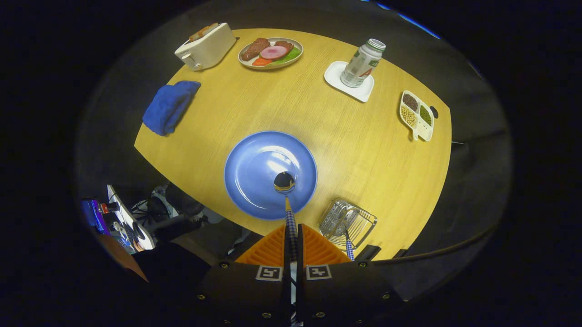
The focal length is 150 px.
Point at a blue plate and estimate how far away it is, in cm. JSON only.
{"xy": [255, 177], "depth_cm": 32.9}
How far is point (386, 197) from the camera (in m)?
0.342
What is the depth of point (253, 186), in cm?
32.8
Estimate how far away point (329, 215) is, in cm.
31.4
